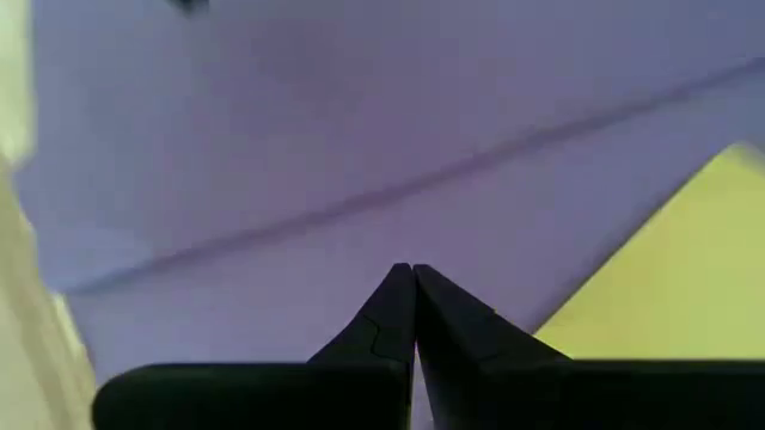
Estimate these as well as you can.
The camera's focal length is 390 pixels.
TCP lateral offset to the yellow sheet near (671, 303): 94 mm right
